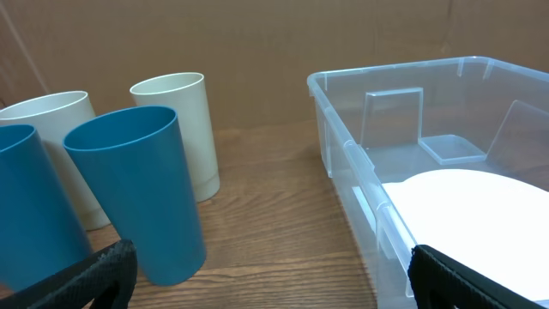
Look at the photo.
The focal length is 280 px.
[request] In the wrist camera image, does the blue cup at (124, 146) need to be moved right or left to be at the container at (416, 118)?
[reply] right
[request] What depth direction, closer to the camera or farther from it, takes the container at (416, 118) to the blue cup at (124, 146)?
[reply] closer
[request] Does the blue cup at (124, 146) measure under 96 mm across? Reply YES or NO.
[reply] YES
